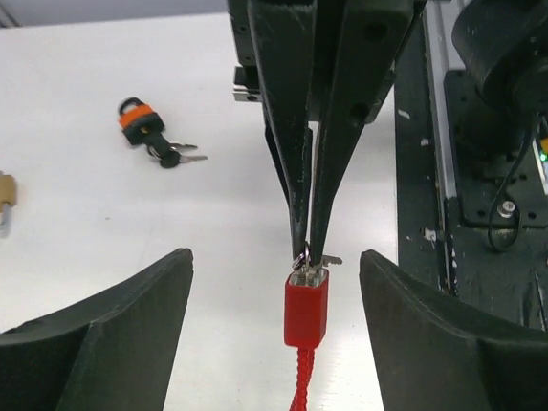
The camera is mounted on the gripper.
What is the true 3D distance from the spot at column 307, row 125 to the spot at column 461, row 366?
(A) 7 centimeters
(B) 11 centimeters
(B) 11 centimeters
What is the true 3D distance from the spot at column 515, row 10 to the spot at column 342, row 127?
(A) 20 centimeters
(B) 10 centimeters
(A) 20 centimeters
What is the true 3D distance from the spot at column 386, row 372 to the spot at column 193, row 176?
(A) 18 centimeters
(B) 33 centimeters
(B) 33 centimeters
For this image, determine the depth of the spot at column 515, row 10.
(A) 16 centimeters
(B) 25 centimeters
(B) 25 centimeters
